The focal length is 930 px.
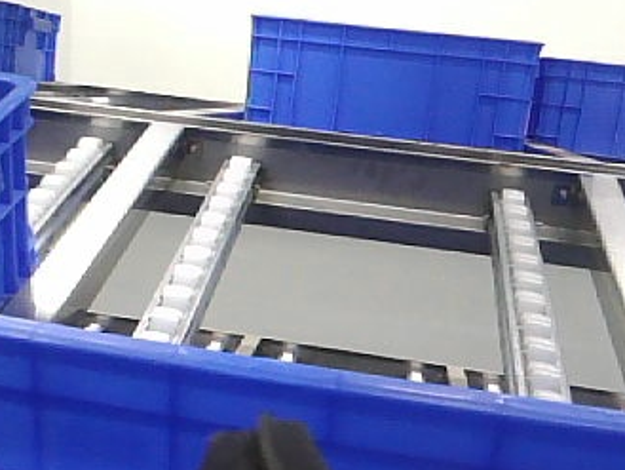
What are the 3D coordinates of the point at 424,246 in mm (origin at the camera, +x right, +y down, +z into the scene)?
(127, 13, 1076)

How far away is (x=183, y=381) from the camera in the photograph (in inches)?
15.85

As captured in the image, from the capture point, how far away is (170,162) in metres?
1.032

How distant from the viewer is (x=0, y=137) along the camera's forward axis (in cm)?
64.8

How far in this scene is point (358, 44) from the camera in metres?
1.415

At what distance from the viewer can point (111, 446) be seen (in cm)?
42.4

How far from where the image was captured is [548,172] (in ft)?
3.475

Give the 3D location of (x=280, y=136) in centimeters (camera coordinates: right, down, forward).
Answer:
(-3.7, -11.4, 107.8)

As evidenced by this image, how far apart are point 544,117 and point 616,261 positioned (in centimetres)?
93.8

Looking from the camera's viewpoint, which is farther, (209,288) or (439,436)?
(209,288)

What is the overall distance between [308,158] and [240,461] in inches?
38.75

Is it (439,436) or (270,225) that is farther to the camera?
(270,225)

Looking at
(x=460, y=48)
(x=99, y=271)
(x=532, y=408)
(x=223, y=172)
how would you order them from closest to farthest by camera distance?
1. (x=532, y=408)
2. (x=99, y=271)
3. (x=223, y=172)
4. (x=460, y=48)

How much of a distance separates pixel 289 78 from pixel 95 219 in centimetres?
65.3

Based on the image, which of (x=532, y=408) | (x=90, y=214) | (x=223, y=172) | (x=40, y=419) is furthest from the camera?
(x=223, y=172)

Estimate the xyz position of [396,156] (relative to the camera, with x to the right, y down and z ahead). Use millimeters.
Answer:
(94, -88, 1072)

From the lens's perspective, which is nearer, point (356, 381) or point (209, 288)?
point (356, 381)

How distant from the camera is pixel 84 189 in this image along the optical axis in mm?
982

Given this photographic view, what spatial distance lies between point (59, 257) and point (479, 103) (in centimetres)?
82.3

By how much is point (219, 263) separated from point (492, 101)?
70.6 centimetres

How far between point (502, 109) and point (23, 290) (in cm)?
89.5

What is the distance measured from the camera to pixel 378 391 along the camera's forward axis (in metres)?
0.396

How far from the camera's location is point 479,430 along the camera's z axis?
39.7 cm
